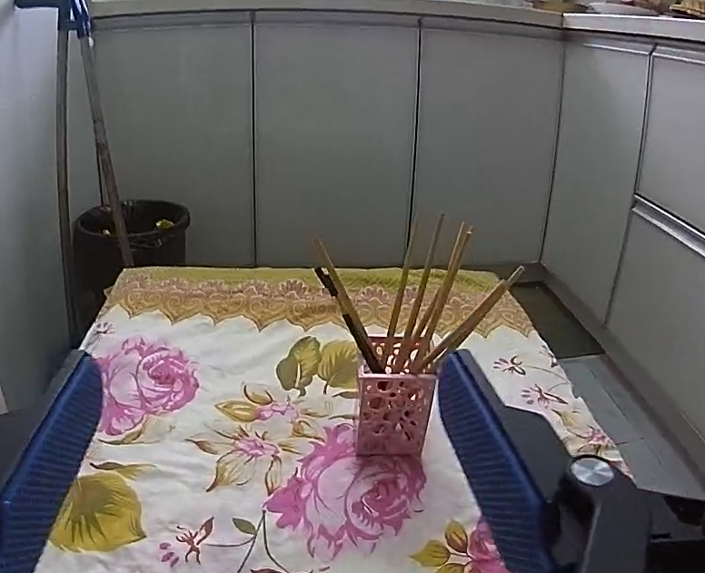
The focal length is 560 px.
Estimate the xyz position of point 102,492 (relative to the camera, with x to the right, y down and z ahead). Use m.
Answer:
(-0.219, 0.195, 0.450)

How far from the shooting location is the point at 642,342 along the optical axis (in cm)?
108.0

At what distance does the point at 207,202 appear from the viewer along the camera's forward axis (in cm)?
136.5

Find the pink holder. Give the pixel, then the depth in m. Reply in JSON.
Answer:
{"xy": [394, 408], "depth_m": 0.521}

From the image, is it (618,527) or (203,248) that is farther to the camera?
(203,248)

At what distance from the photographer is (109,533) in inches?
16.19

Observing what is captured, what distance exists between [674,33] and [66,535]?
46.10 inches

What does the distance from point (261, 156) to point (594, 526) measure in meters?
1.332

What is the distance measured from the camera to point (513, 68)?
131.5 centimetres

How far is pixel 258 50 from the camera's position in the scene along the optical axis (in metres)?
1.217

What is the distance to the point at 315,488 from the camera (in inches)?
19.67

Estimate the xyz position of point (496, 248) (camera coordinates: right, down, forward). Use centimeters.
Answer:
(40.6, -10.0, 154.2)

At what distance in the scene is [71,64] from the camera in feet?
3.437

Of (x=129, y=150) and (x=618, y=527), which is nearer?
(x=618, y=527)

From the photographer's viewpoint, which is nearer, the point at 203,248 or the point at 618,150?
the point at 618,150

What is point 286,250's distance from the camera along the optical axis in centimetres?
145.3

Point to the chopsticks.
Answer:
(420, 312)

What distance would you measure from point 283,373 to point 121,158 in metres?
0.897

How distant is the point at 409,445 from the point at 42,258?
2.567ft
